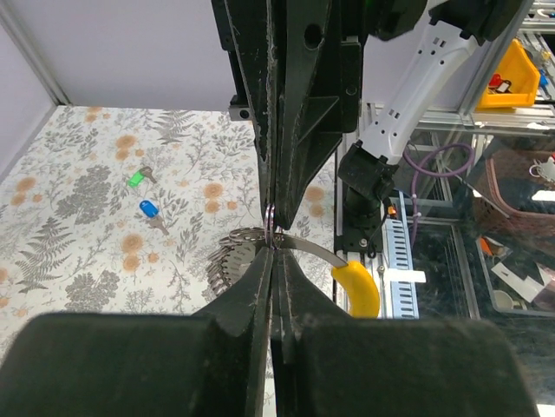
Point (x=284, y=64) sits 0.145 m from the camera.
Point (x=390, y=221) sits 0.631 m from the camera.
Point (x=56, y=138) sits 0.787 m from the camera.
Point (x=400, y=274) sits 0.569 m from the camera.
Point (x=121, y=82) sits 0.842 m from the camera.
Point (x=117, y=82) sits 0.841 m from the camera.
